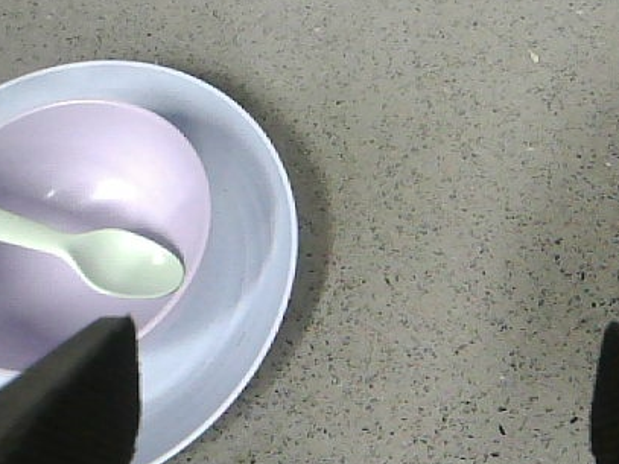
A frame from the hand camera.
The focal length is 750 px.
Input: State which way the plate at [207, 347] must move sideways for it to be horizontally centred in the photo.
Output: right
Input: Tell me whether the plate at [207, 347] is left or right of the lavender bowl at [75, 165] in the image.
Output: right
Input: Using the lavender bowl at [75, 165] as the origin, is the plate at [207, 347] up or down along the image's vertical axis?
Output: down
